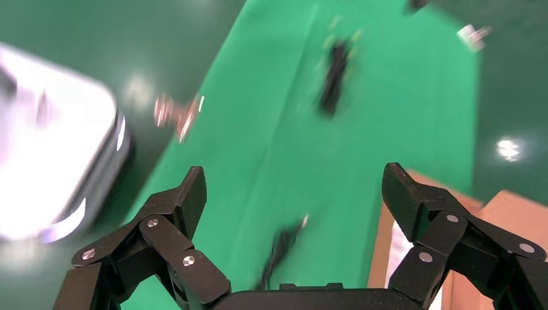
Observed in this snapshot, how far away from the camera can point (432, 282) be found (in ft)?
0.24

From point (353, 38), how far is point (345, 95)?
0.14 m

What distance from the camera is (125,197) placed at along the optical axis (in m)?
0.38

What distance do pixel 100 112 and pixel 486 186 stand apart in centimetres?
73.1

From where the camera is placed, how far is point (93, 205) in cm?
36.3

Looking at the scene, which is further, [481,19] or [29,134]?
[481,19]

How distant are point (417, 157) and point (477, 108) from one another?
0.24 metres

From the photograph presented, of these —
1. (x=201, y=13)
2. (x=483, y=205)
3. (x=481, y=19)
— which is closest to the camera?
(x=201, y=13)

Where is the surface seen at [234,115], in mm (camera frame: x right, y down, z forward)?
(-66, -70, 458)

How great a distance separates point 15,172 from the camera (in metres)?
0.33

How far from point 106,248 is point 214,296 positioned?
0.04 meters

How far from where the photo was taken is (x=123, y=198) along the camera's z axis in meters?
0.38

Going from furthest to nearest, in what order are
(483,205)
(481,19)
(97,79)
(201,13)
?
(481,19), (483,205), (201,13), (97,79)

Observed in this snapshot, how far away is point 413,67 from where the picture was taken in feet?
2.02

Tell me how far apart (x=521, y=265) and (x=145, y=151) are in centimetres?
41.4

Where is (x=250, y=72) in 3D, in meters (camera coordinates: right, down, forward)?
(-0.044, -0.148, 0.486)

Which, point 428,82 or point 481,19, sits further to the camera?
point 481,19

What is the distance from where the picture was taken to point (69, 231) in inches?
13.68

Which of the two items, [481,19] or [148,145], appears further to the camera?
[481,19]

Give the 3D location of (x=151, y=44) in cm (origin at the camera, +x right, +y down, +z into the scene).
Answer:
(-19.7, -18.0, 44.4)

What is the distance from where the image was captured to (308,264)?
439mm

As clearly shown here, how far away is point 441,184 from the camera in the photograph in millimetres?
559

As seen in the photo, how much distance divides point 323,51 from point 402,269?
530mm
